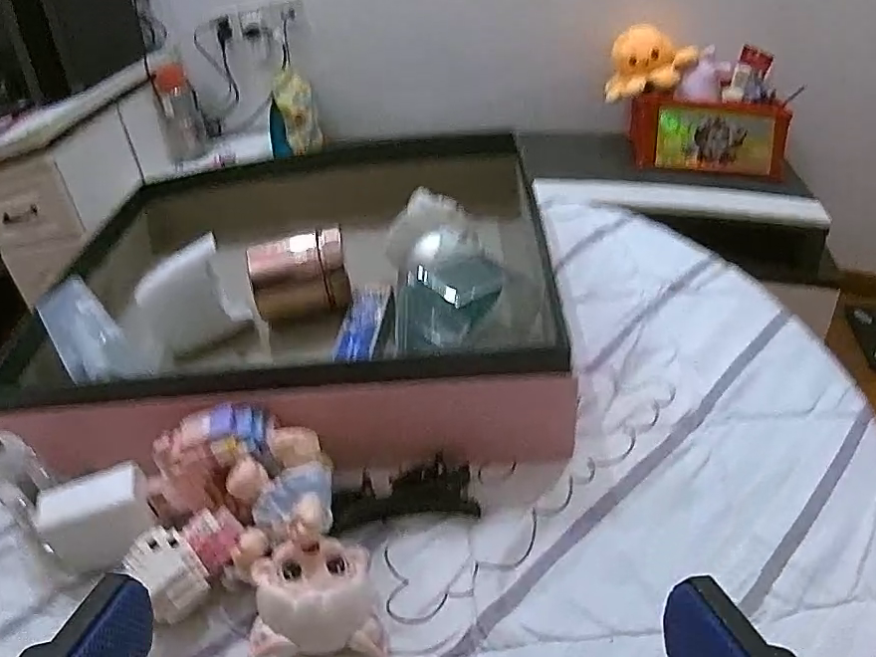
camera frame: the location of the rose-gold cylinder located at (297, 275) relative to the orange plush located at (645, 60), as left/right, up/down, forward/back distances? Roughly is fine. Answer: 52 cm left; 60 cm down; 67 cm back
Is the gripper opening of 9 cm wide enough to fit around the rose-gold cylinder? True or false? Answer: true
